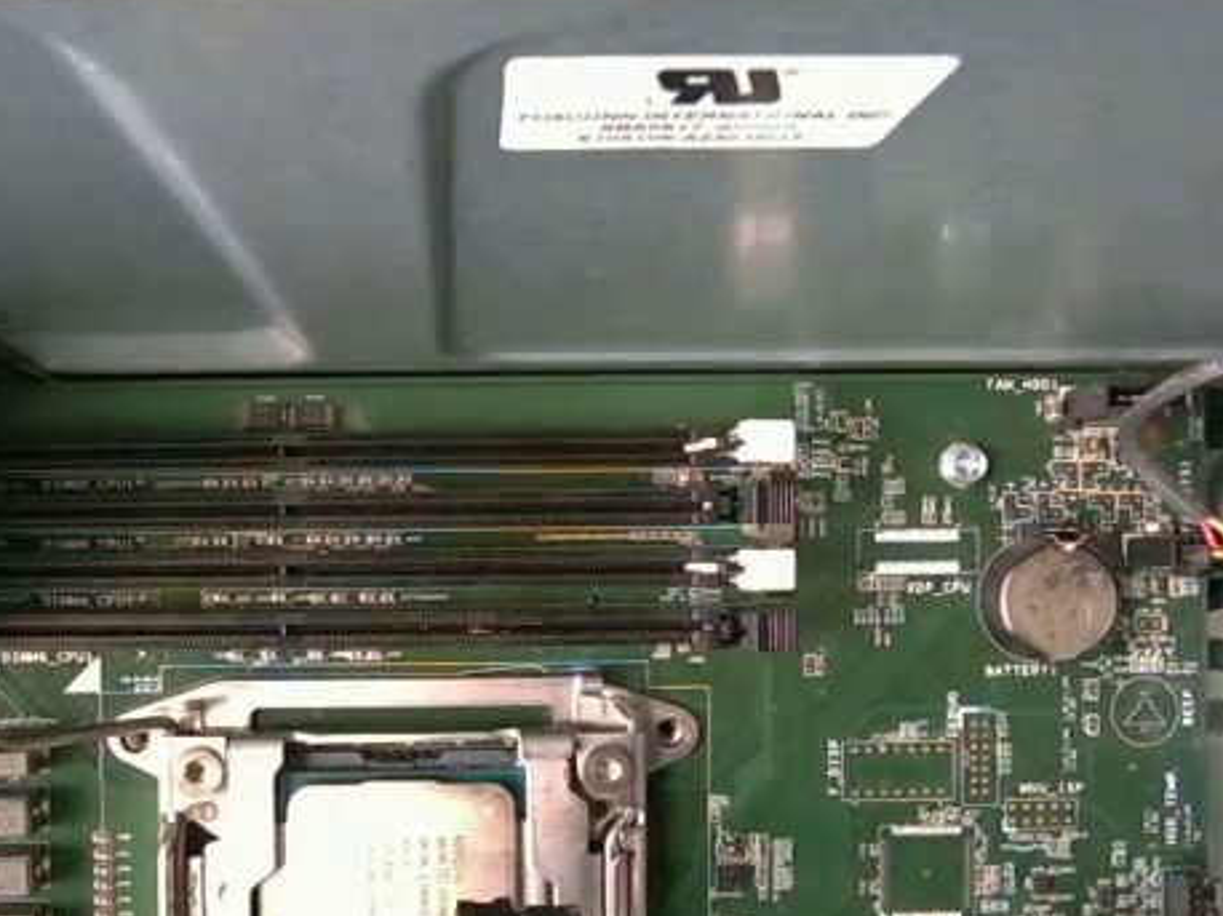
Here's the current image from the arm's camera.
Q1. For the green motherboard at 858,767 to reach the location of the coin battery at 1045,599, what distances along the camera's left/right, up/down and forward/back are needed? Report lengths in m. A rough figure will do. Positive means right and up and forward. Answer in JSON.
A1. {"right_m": 0.03, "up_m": 0.03, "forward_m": -0.01}

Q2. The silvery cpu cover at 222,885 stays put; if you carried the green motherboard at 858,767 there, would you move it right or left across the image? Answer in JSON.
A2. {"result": "left"}

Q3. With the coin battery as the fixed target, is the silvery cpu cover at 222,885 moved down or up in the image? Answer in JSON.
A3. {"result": "up"}

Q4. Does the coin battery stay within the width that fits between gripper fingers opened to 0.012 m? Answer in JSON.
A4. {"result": false}

